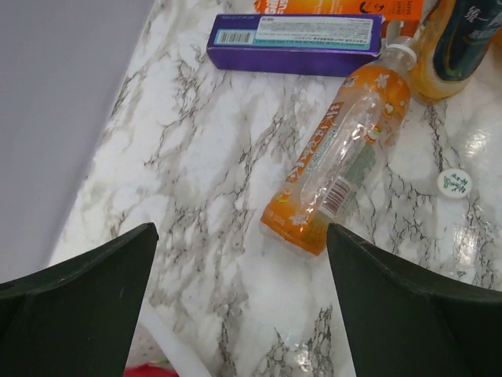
Question: Suppose someone rolled the marble directly at the white cap at pixel (453, 181). Would it head toward the left or right of the photo?
Answer: right

Question: Along a one-metre shelf, which could you line up more of, end to end: the bottle at pixel (363, 118) or the white cap at pixel (453, 181)?
Answer: the white cap

Question: Approaching the marble to sweep it apart from the white cap at pixel (453, 181): come at it from the left or right, in camera terms?
Answer: right

Question: Is the statement that the white cap at pixel (453, 181) outsizes the bottle at pixel (363, 118) in real life untrue?
Answer: yes

